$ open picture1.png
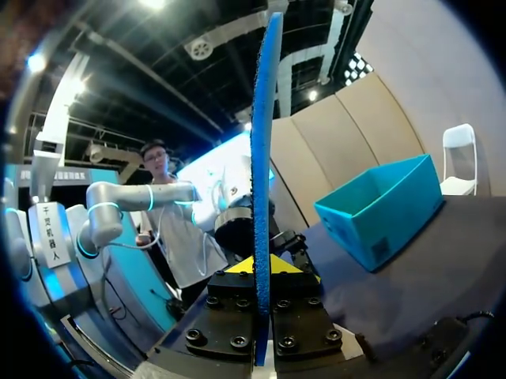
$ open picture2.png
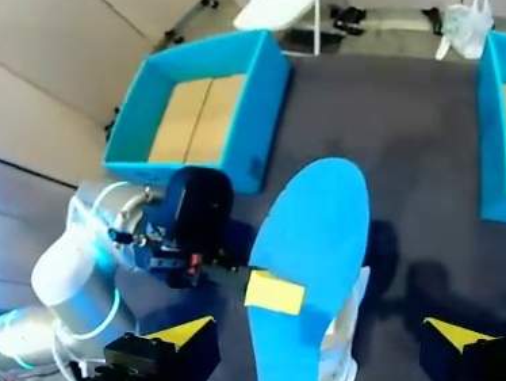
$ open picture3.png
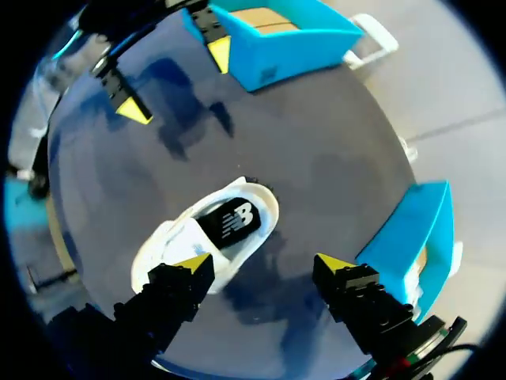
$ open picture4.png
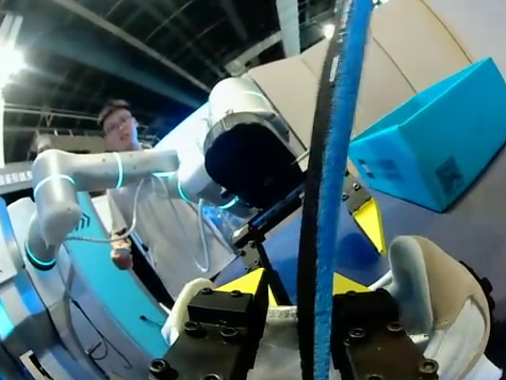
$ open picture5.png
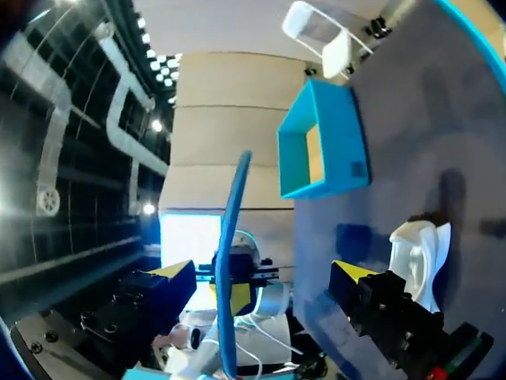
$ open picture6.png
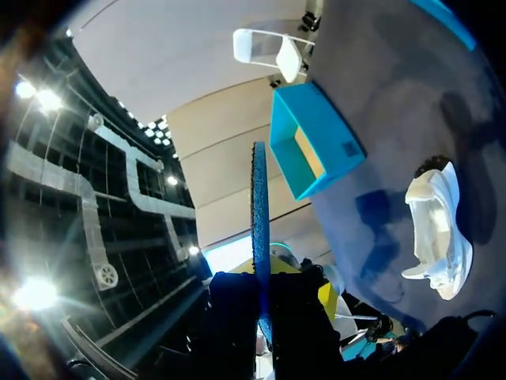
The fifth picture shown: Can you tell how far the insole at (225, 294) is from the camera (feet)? 0.5
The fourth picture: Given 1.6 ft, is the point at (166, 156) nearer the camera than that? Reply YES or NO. NO
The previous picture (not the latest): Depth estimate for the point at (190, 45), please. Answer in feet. 4.3
